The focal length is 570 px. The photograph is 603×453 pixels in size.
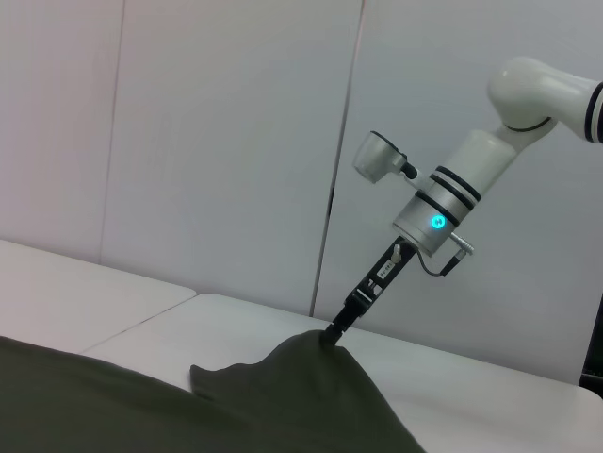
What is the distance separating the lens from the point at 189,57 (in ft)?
2.950

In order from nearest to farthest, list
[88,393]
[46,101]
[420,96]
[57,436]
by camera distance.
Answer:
1. [57,436]
2. [88,393]
3. [420,96]
4. [46,101]

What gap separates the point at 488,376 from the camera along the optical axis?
2.495 feet

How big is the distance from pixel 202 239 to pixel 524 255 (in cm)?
48.7

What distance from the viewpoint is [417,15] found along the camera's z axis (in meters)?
0.798

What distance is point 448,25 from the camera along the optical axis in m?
0.789

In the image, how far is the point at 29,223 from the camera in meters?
1.019

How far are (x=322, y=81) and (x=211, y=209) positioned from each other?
26.6 cm

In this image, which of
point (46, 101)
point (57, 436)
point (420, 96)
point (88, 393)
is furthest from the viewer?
point (46, 101)

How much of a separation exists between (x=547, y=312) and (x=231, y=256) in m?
0.473

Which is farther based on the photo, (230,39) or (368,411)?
(230,39)

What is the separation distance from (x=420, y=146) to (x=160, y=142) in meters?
0.412

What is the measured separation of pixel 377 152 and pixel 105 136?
21.76 inches

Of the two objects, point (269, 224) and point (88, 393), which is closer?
point (88, 393)

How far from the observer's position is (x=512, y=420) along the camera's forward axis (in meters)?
0.642

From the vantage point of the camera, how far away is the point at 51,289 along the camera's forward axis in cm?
82.6

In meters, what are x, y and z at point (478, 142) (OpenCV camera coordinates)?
(0.181, -0.086, 0.569)

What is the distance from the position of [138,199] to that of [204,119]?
17.9 centimetres

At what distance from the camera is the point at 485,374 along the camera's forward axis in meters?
0.767

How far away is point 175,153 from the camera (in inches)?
36.48

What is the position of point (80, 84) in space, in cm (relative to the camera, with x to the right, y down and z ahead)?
(-35.4, -24.0, 95.6)

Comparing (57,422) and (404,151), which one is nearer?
(57,422)

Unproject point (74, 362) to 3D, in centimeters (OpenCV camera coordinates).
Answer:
(-22.6, 13.7, 59.6)
